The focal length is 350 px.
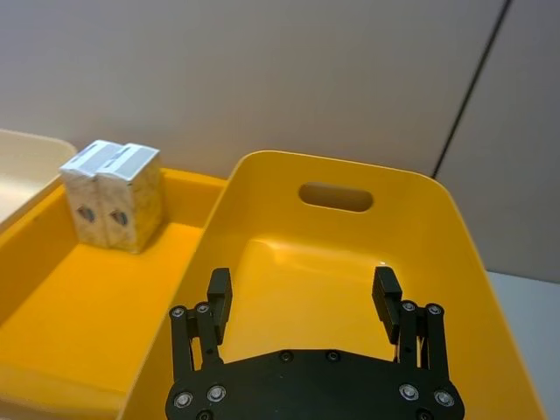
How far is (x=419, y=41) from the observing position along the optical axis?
0.925ft

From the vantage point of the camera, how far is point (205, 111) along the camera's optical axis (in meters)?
0.352

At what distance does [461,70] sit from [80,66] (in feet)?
1.188

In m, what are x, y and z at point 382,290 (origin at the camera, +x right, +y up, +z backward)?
(0.046, -0.037, -0.155)

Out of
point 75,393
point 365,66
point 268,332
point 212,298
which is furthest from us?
point 268,332

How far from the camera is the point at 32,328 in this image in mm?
300

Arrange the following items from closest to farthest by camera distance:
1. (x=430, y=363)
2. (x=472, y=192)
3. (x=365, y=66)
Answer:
(x=430, y=363)
(x=365, y=66)
(x=472, y=192)

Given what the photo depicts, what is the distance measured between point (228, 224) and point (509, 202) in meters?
0.290

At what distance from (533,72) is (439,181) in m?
0.121

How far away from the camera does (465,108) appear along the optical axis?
308 mm

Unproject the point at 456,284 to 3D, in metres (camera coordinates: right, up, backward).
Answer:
(0.141, -0.061, -0.276)

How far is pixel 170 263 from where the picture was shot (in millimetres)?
372

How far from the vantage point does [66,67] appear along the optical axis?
348mm

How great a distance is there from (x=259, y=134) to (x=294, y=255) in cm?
14.4

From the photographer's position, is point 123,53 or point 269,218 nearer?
point 123,53

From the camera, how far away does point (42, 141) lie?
0.402 metres

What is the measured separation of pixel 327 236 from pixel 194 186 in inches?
6.38

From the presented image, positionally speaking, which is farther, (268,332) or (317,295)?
(317,295)

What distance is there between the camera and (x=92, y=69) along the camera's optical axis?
0.344 metres

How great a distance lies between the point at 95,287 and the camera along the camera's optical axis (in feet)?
1.115

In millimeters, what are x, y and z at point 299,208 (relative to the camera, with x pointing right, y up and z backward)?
(20, 1, -385)

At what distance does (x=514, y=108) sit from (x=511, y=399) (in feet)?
0.775
